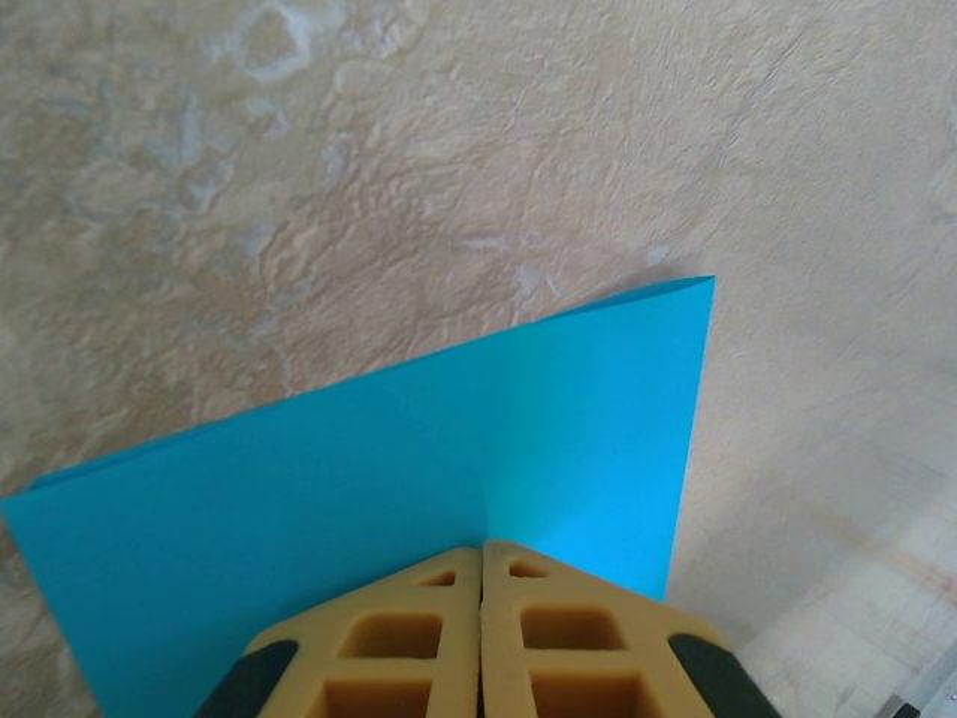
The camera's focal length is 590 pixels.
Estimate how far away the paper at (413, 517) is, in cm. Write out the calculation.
Real size: about 10.1 cm
Endpoints: (63, 628), (689, 430)
Size in pixels = sqrt((689 - 63)^2 + (628 - 430)^2) = 657 px
Depth = focal length * real size / size in pixels = 590 * 10.1 / 657 = 9.1 cm
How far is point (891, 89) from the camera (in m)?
0.118
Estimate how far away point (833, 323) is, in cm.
14.0
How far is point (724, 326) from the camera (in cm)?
11.2
